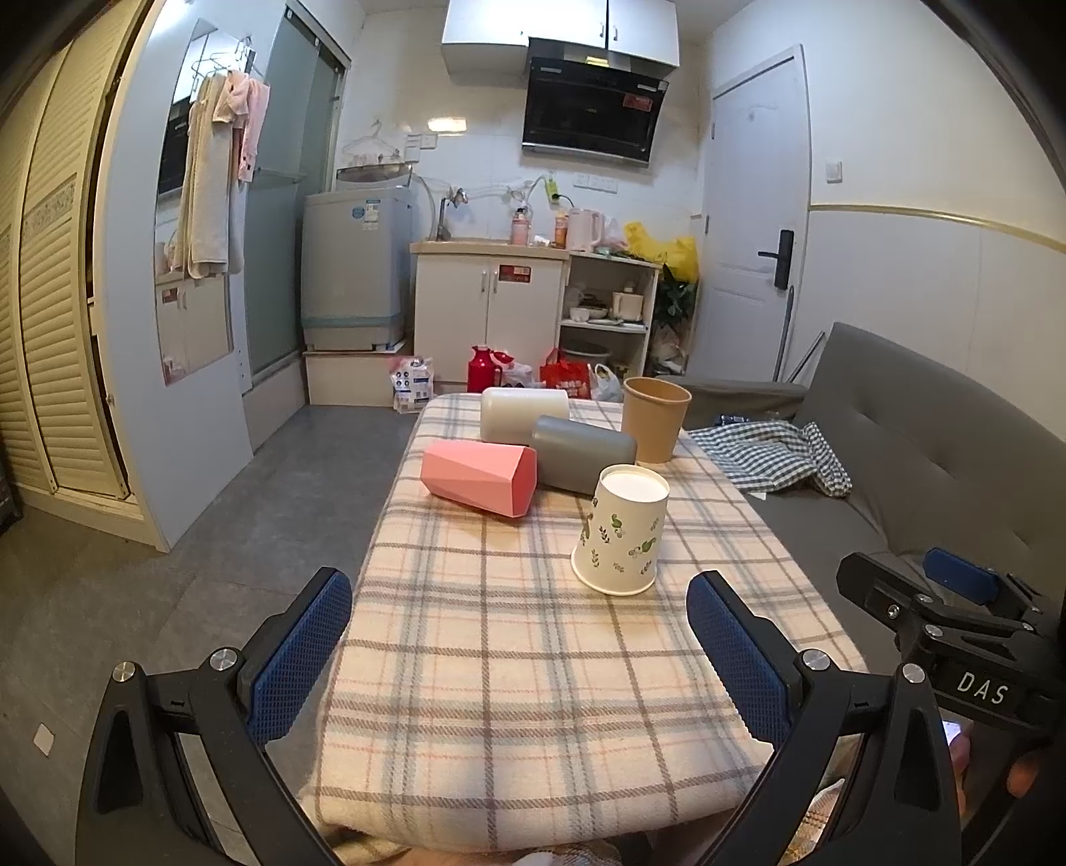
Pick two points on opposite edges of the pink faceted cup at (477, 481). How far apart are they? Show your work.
True size ~ 5.9 cm
Opposite edges: (474, 508), (483, 442)
Size in pixels = sqrt((483 - 474)**2 + (508 - 442)**2) = 67 px
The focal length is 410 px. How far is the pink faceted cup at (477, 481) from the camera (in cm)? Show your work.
Depth = focal length * true size / size in pixels = 410 * 5.9 / 67 = 36.1 cm
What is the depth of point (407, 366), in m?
1.851
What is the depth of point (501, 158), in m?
1.859
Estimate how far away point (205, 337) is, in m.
1.022
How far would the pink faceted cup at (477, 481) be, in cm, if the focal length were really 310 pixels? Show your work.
Depth = focal length * true size / size in pixels = 310 * 5.9 / 67 = 27.3 cm
